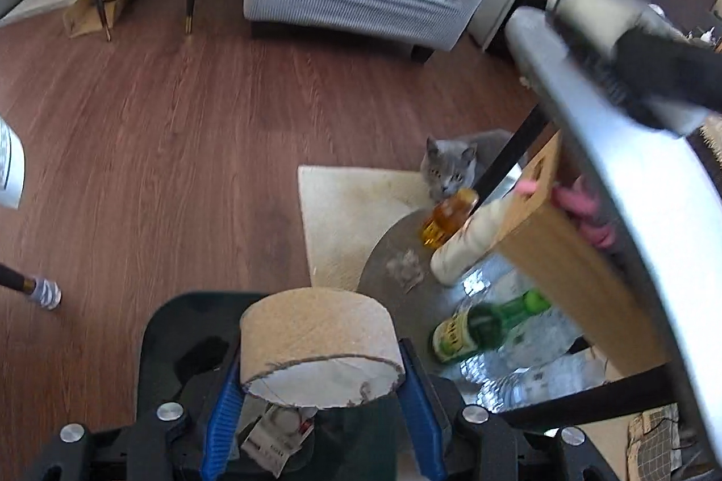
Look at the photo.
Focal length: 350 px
If they were exactly equal in size, which would fill more of the frame: the grey cat or the brown cardboard tape roll core?
Options: the grey cat | the brown cardboard tape roll core
the brown cardboard tape roll core
To approach the brown cardboard tape roll core from the side facing the grey cat, do I come in from the left or right, in the camera view?
Options: right | left
right
Ranking the objects by how close they appear to the image's bottom edge, closest first, does the brown cardboard tape roll core rank above the grey cat?
Options: no | yes
yes
Of the brown cardboard tape roll core or the grey cat, which would a right-moving sweep hit last?
Options: the brown cardboard tape roll core | the grey cat
the grey cat
In top-left-origin pixel coordinates, would checking whether the y of the grey cat is below the y of the brown cardboard tape roll core numerically return true?
Options: no | yes
yes
Compared with the spot now at the image centre, does the wooden box at column 551, row 245 slip out of the picture earlier or later when the camera turns left?
Options: earlier | later
earlier
